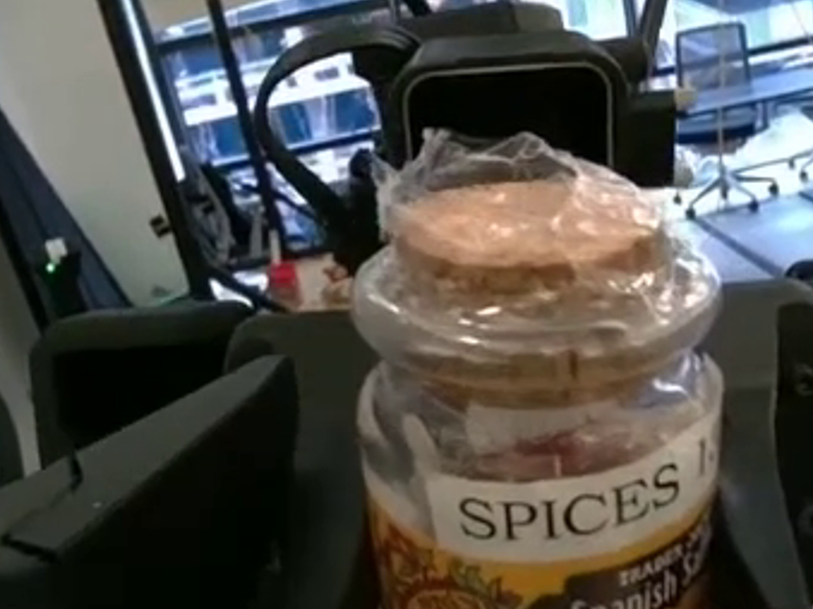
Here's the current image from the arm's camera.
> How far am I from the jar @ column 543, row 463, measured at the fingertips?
0.036 metres
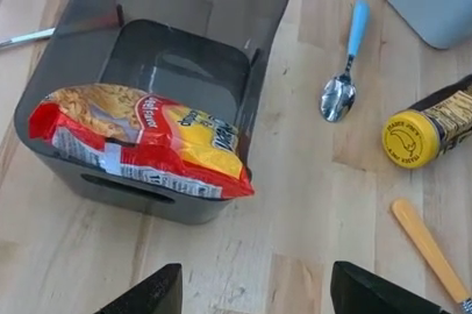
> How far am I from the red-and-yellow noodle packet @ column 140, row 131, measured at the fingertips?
0.114 metres
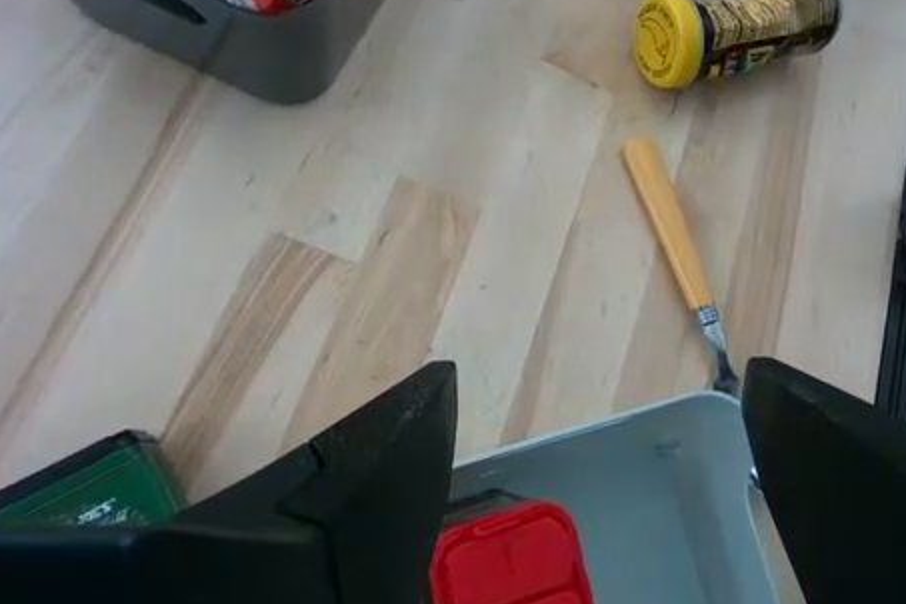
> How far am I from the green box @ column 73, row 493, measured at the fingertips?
0.211 metres
